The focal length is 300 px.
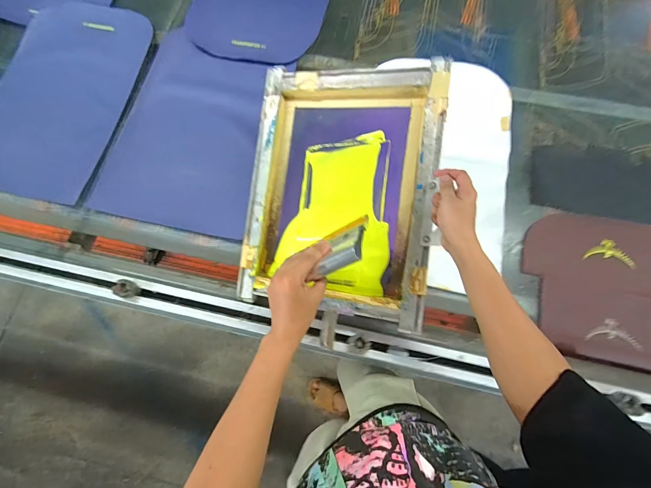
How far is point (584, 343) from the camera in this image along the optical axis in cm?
63.5

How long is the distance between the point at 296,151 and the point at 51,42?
0.839 m

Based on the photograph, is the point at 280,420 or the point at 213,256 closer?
the point at 213,256

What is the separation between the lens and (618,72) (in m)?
0.842

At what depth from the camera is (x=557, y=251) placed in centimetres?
72.4

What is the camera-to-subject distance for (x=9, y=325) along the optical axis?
4.910 feet

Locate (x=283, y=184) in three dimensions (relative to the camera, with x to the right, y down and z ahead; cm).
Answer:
(-9.2, -12.9, 65.7)

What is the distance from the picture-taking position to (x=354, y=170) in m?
0.621

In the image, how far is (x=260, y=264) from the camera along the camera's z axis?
659 mm

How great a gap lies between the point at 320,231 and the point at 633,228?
2.231ft

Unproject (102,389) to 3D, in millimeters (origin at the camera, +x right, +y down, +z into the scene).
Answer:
(-1007, 656, 1366)

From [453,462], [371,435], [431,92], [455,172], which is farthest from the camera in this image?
[431,92]

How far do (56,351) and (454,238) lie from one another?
1.769m

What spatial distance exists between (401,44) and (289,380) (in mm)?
1344

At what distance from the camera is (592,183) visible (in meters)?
0.777

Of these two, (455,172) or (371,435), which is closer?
(371,435)

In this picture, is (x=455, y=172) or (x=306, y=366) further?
(x=306, y=366)

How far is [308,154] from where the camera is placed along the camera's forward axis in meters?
0.648

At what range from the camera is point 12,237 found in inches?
27.92

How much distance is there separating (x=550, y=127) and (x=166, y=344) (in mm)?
1680

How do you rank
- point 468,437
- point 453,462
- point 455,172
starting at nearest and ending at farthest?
point 453,462
point 455,172
point 468,437

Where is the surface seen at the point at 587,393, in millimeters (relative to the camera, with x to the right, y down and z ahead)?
(284, 162, 328)

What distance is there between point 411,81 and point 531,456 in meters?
0.605
